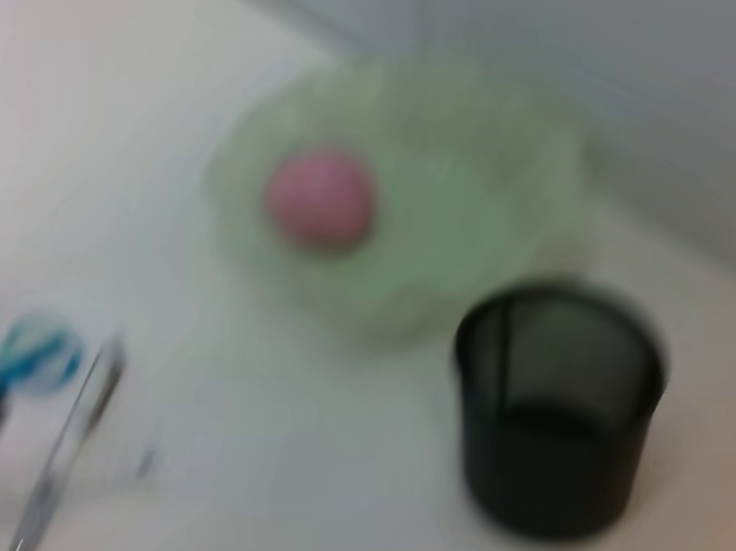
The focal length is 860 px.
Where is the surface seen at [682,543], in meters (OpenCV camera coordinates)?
(0.140, 0.120, 0.385)

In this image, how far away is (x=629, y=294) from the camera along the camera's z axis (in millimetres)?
478

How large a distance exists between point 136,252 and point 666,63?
322 millimetres

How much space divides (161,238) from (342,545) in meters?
0.233

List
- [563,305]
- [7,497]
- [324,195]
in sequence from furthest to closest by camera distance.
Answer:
1. [324,195]
2. [7,497]
3. [563,305]

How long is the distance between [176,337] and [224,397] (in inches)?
2.05

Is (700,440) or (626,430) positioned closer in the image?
(626,430)

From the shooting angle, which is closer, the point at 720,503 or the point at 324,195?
the point at 720,503

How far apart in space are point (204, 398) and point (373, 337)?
95mm

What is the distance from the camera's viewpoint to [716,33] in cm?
42.7

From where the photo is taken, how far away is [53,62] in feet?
2.203

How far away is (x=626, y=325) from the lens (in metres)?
0.361

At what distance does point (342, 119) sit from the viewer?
56.5 cm

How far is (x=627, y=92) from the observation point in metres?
0.500

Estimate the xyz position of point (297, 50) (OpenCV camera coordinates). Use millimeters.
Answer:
(-53, -168, 655)

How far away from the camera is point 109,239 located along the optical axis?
0.540 m

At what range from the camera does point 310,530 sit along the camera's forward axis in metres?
0.404

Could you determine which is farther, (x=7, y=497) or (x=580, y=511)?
(x=7, y=497)

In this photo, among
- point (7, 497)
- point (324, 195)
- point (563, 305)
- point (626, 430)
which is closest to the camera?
point (626, 430)

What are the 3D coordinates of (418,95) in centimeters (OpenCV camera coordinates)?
(3.4, -11.9, 57.3)

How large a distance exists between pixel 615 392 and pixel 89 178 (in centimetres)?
37.1

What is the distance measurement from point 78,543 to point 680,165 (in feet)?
1.241

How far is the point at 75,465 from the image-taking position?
0.438 m
